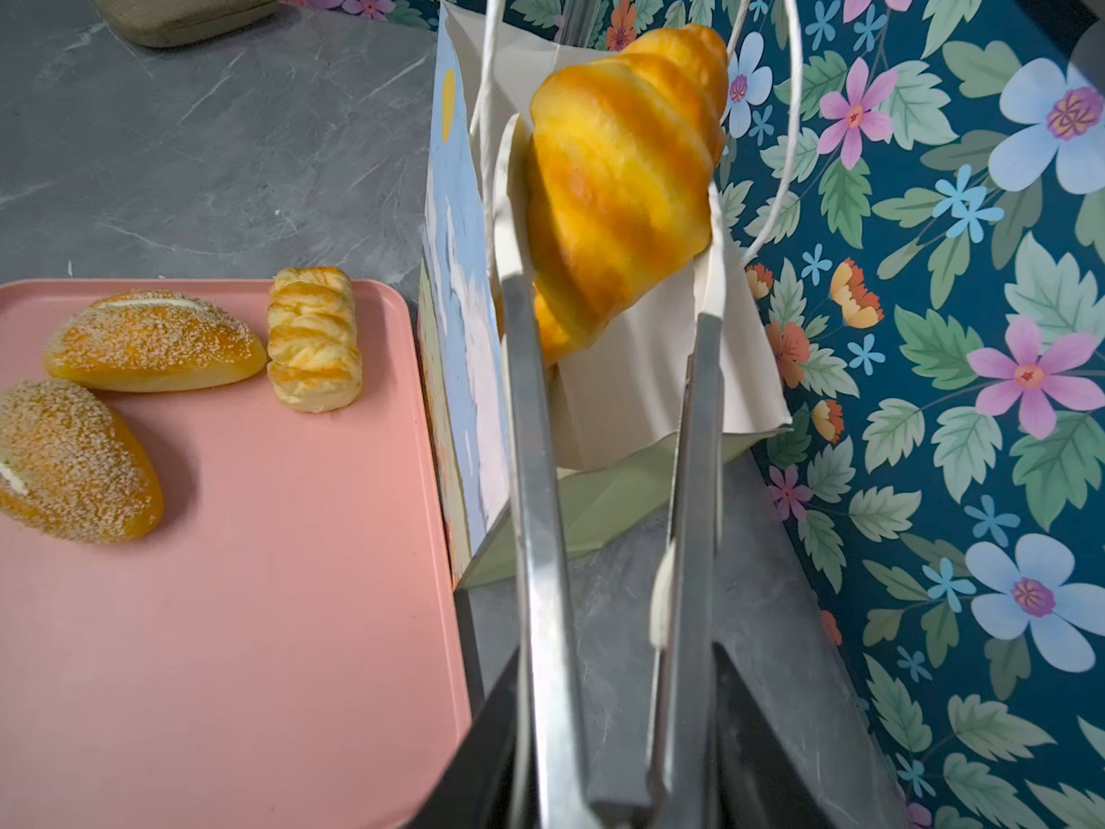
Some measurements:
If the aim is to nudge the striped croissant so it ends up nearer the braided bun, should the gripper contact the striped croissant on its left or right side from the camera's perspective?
right
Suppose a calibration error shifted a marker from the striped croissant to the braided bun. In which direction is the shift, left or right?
left
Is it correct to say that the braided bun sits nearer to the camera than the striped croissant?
no
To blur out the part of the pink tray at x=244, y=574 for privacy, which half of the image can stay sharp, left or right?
right
